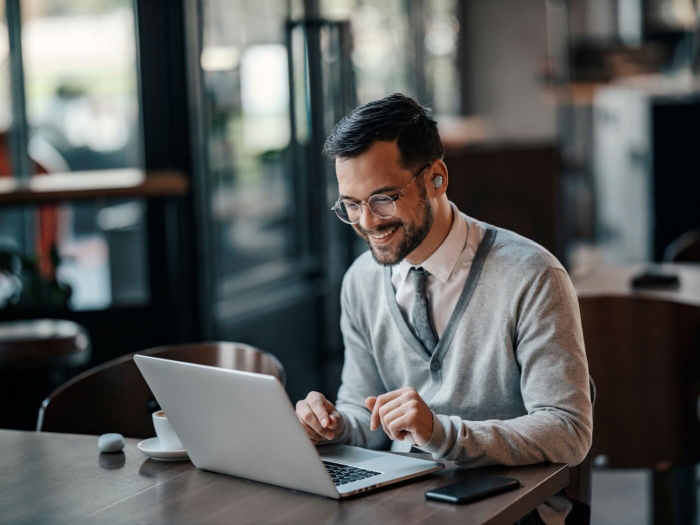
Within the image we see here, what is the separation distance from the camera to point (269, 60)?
453cm

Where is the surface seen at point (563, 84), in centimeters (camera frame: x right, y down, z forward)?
(153, -127, 717)

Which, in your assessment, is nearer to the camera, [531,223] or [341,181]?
[341,181]

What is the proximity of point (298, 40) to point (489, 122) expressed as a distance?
573 cm

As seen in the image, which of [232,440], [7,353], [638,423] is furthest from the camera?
[7,353]

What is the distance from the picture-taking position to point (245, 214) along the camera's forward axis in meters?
4.44

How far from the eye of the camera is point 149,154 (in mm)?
3868

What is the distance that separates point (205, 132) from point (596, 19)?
7615mm

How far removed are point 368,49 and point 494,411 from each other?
202 inches

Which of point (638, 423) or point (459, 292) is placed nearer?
point (459, 292)

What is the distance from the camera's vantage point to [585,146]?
9.83 metres

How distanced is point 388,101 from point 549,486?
2.20 feet

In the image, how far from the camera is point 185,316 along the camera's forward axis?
387 centimetres

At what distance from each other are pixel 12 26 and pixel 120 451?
113 inches

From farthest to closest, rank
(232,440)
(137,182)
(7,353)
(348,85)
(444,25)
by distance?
1. (444,25)
2. (348,85)
3. (137,182)
4. (7,353)
5. (232,440)

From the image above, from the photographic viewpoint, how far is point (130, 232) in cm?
419

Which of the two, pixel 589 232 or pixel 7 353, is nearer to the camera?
pixel 7 353

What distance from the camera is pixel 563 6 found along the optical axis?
7.35 m

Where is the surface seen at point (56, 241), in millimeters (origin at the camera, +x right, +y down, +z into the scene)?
(-1205, -87, 4154)

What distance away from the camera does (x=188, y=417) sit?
1.47 metres

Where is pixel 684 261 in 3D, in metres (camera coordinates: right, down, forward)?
(1.22, 0.00, 3.66)

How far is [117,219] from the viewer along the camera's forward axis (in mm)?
4370

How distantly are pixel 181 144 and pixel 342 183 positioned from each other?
92.1 inches
